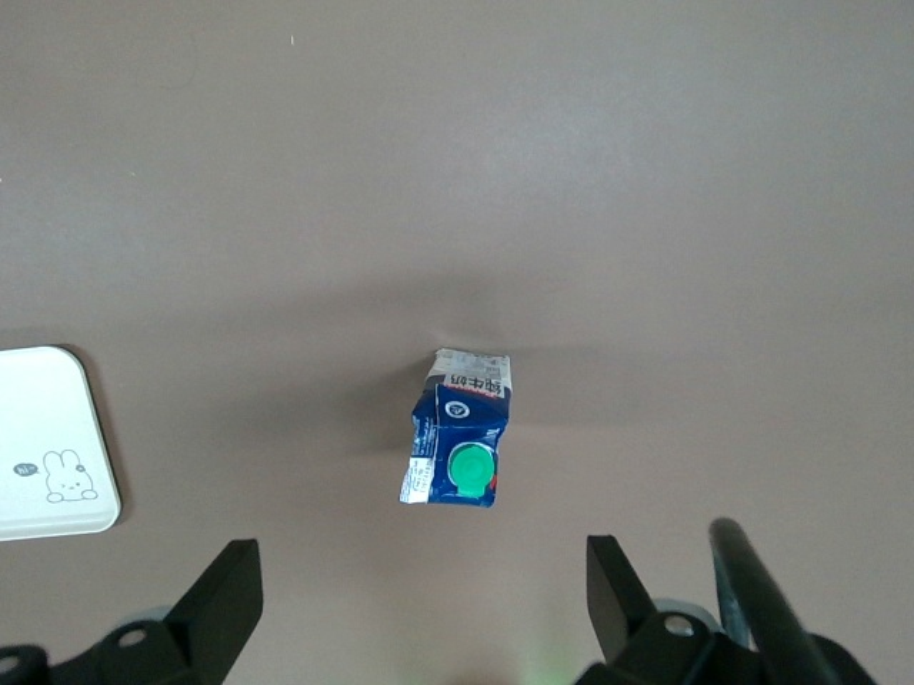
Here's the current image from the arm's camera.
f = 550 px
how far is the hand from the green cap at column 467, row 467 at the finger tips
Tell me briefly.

About 8.7 inches from the green cap at column 467, row 467.

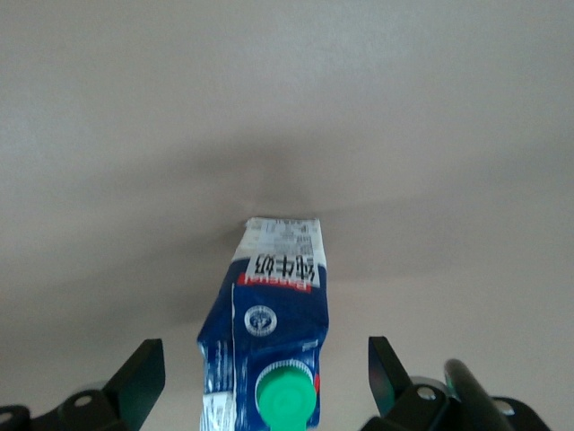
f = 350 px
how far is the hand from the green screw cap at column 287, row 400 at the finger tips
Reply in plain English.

About 1.5 inches from the green screw cap at column 287, row 400.

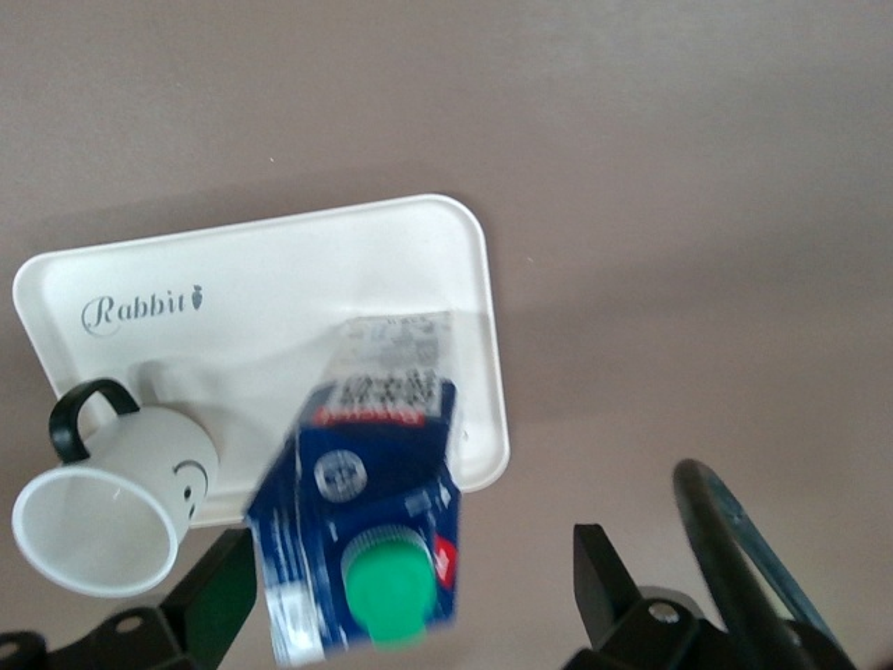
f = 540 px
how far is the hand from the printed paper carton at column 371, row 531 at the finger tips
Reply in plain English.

About 0.6 inches from the printed paper carton at column 371, row 531.

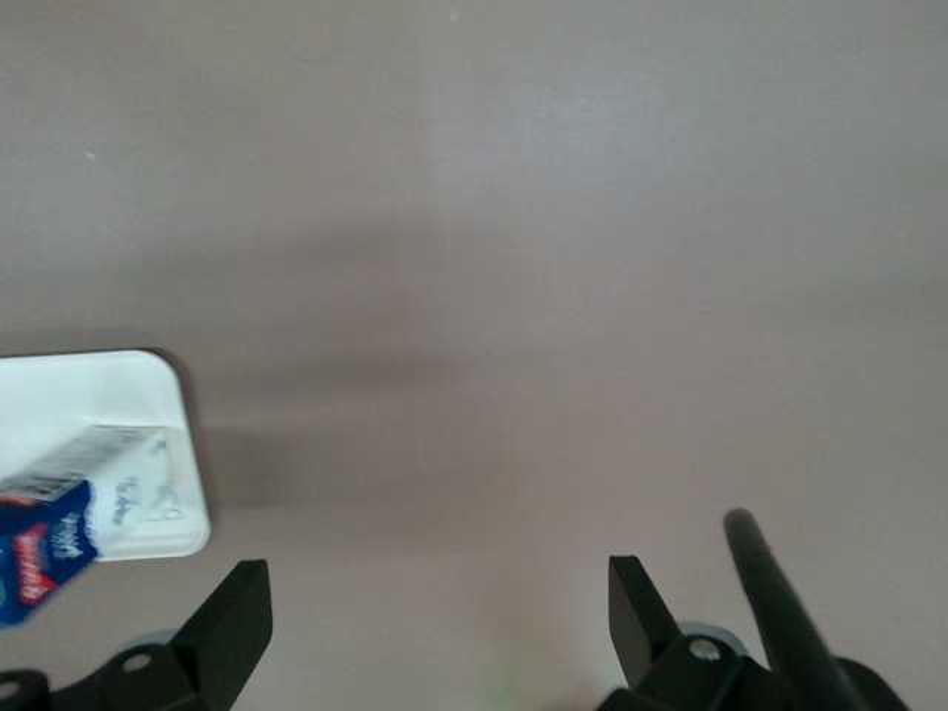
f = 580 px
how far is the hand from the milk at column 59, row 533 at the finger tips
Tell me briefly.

About 15.7 inches from the milk at column 59, row 533.

